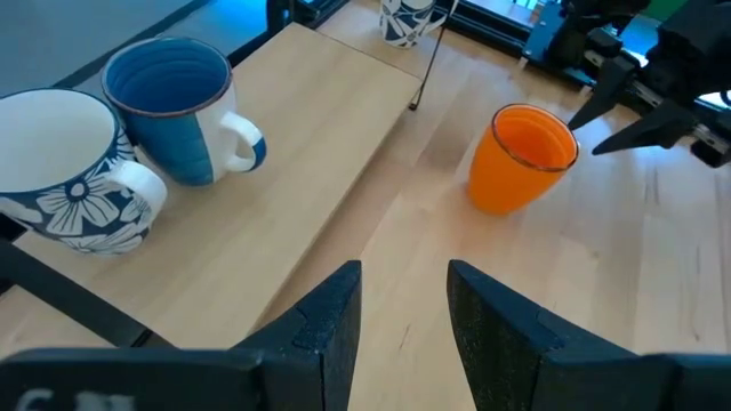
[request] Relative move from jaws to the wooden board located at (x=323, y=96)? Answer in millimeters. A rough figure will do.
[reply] 63 to the left / 32 up / 349 forward
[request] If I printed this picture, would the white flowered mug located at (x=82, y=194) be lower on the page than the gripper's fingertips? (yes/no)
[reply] No
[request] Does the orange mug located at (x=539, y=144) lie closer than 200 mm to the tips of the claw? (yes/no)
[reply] No
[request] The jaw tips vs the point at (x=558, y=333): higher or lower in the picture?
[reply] Higher
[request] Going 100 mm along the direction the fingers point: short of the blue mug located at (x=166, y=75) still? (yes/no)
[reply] Yes
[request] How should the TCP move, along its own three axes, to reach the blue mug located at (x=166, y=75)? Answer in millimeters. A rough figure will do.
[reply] 175 to the left / 56 up / 219 forward
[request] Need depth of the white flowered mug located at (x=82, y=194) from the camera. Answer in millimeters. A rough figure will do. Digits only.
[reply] 218
